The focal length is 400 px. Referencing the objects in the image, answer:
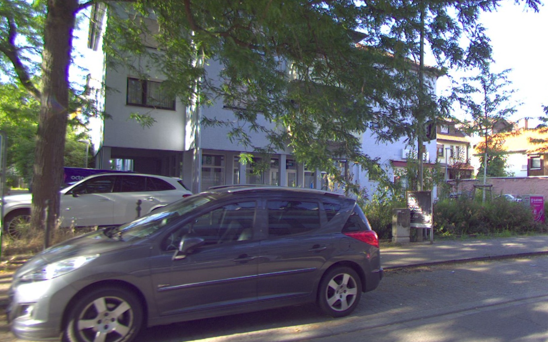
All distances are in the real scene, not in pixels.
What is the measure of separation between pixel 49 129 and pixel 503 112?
47.2 ft

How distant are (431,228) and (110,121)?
14.7 m

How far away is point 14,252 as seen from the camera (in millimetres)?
7422

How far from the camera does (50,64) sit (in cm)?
843

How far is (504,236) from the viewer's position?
10784mm

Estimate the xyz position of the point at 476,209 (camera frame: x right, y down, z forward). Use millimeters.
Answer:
(5881, 1082, 10945)

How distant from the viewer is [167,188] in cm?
1092

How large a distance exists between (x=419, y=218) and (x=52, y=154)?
8262 millimetres

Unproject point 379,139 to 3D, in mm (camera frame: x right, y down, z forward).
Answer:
(2684, -778, 9810)

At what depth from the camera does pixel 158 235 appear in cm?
409

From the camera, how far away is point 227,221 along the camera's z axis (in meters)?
5.58

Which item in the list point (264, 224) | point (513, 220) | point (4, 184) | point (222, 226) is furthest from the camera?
point (513, 220)

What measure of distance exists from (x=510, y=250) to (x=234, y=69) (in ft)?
26.1

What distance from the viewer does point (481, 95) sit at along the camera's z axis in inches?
558

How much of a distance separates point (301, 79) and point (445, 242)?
20.4 ft

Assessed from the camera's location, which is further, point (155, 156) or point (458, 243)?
point (155, 156)

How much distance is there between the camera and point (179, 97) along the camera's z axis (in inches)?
232

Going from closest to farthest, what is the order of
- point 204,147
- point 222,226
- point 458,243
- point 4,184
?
point 222,226 < point 4,184 < point 458,243 < point 204,147

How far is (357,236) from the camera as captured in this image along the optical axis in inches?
196

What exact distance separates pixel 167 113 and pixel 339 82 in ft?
48.5

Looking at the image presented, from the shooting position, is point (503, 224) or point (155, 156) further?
point (155, 156)

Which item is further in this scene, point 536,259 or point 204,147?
point 204,147

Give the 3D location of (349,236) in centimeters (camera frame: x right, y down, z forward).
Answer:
(95, 79, 489)
